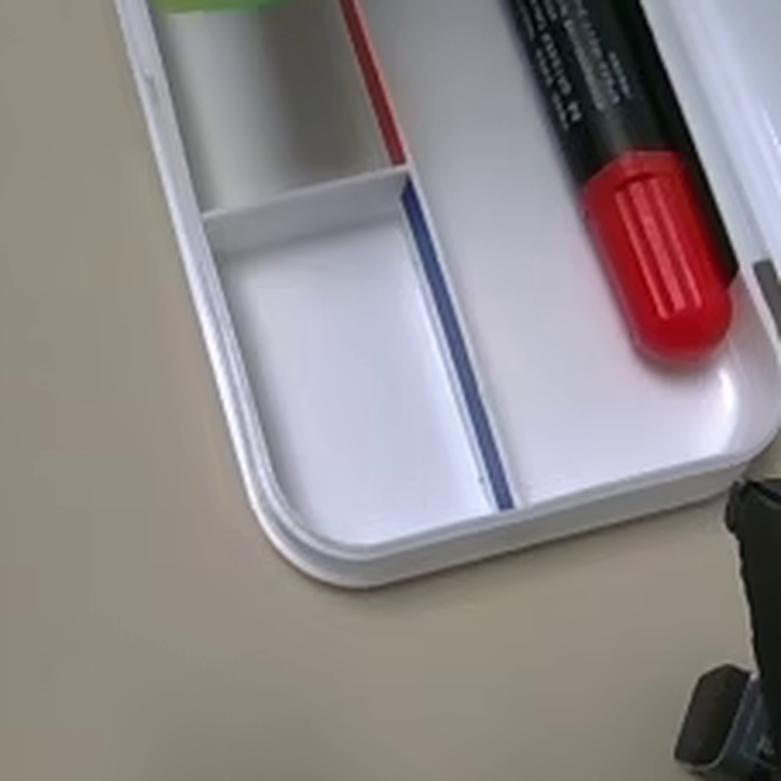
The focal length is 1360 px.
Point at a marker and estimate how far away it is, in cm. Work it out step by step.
Position in the image: (638, 180)
Endpoints: (528, 60), (625, 25)
Size in the image = √((625 - 528)² + (60 - 25)²) = 103 px
Real size ≈ 1.7 cm
Distance from the camera = focal length · real size / size in the image = 1360 · 1.7 / 103 = 22.4 cm
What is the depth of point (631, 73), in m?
0.225
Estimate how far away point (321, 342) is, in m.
0.224
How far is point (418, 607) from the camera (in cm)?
21.6
